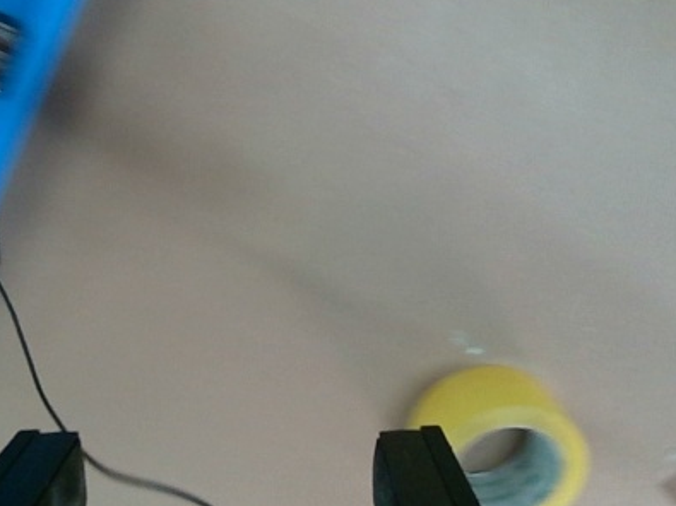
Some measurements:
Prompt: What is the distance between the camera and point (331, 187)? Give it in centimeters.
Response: 41.8 cm or so.

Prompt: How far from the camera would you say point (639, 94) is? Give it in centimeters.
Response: It's 42.1 cm away.

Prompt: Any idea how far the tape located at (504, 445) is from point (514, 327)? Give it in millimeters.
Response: My estimate is 96 mm.

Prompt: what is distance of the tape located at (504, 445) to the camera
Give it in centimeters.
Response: Approximately 50.9 cm.

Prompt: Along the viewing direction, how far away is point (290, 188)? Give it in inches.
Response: 16.3 in.

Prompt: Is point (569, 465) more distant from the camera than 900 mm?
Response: nope

